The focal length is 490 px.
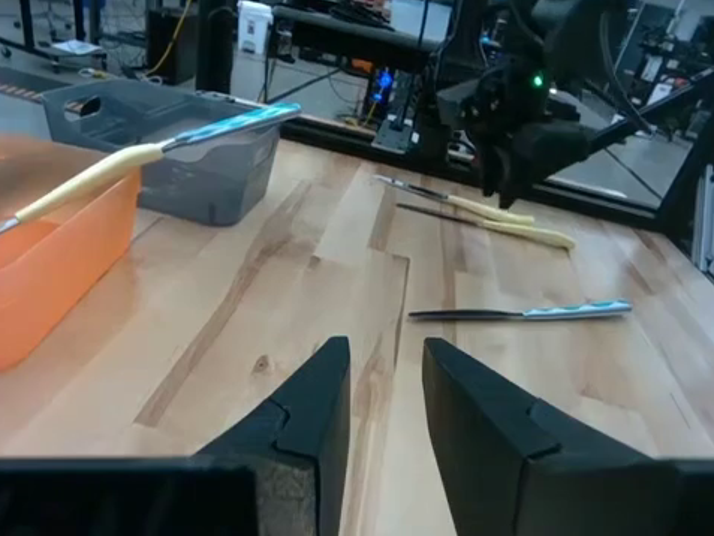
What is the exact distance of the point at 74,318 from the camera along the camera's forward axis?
30.3cm

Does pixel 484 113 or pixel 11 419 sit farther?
pixel 484 113

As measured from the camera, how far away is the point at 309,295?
0.385m

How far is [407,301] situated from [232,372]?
6.59 inches

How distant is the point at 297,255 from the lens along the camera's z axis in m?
0.437

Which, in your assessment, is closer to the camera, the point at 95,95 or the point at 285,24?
the point at 95,95

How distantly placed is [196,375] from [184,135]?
283 mm

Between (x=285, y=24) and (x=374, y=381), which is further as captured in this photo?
(x=285, y=24)

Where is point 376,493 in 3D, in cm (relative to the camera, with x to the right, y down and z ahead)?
(1.0, 11.4, 24.3)

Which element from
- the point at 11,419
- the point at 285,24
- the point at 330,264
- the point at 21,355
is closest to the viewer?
the point at 11,419

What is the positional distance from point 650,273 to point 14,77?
4728 mm

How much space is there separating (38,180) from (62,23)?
19.327 ft

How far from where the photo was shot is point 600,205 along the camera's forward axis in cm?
72.4

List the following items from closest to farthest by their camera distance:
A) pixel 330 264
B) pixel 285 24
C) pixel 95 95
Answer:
pixel 330 264 < pixel 95 95 < pixel 285 24

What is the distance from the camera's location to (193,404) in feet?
0.875

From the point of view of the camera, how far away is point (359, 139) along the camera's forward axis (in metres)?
0.755

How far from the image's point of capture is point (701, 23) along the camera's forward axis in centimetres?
417.8

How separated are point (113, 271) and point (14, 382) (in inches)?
4.65

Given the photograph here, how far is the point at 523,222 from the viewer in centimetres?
61.4

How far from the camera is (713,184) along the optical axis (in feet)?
2.188

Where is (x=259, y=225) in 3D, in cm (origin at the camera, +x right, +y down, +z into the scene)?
(-9.5, -4.2, 47.2)

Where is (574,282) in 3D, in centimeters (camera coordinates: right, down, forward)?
(22.6, 1.5, 51.0)

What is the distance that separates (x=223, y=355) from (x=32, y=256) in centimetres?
12.0
